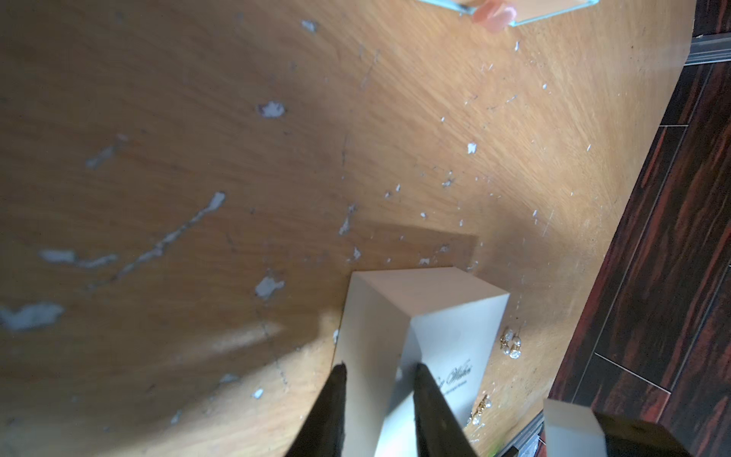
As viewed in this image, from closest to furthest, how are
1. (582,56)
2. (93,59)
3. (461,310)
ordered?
(93,59) → (461,310) → (582,56)

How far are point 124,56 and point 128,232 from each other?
3.7 centimetres

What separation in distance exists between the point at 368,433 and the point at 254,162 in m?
0.097

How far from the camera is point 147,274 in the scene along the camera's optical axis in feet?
0.218

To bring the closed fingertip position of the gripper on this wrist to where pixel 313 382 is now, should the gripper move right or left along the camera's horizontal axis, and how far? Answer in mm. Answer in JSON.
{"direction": "left", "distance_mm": 25}

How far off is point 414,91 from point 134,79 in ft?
0.288

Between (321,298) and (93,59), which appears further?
(321,298)

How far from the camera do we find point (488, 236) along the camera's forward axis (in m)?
0.178

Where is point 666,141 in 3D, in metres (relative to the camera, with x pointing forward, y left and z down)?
(0.499, -0.577, -0.163)

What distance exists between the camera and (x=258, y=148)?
0.075 meters

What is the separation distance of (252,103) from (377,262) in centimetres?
7.6

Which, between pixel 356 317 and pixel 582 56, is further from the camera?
pixel 582 56

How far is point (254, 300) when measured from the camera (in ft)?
0.283

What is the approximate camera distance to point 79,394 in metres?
0.064

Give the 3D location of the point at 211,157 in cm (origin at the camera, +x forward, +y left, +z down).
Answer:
(6.8, 4.3, -1.8)

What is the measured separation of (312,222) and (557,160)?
0.227 m

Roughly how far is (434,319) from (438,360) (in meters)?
0.020

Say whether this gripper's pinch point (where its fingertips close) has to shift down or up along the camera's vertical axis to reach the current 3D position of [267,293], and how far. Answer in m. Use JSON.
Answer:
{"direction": "up", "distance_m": 0.030}

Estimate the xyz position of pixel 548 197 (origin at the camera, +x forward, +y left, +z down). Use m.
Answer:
(0.230, -0.159, -0.027)

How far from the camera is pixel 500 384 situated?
0.996 feet

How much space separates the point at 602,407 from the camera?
0.527 metres

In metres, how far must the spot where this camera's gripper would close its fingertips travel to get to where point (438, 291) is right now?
0.040

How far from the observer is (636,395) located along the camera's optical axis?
0.496 metres

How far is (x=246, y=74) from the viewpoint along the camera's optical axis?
0.068 metres

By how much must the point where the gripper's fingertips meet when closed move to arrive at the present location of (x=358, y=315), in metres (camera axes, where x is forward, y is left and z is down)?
(0.008, 0.005, -0.018)

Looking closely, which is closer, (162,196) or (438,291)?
(162,196)

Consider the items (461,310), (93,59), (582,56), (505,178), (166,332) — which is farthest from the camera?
(582,56)
